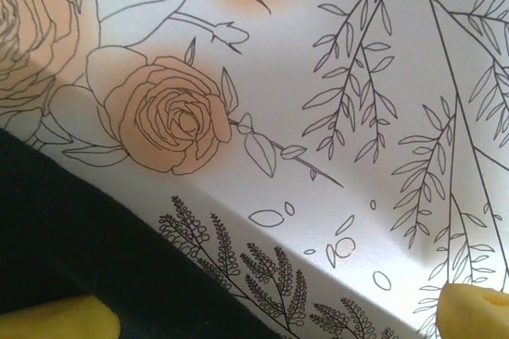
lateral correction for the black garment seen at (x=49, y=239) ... left
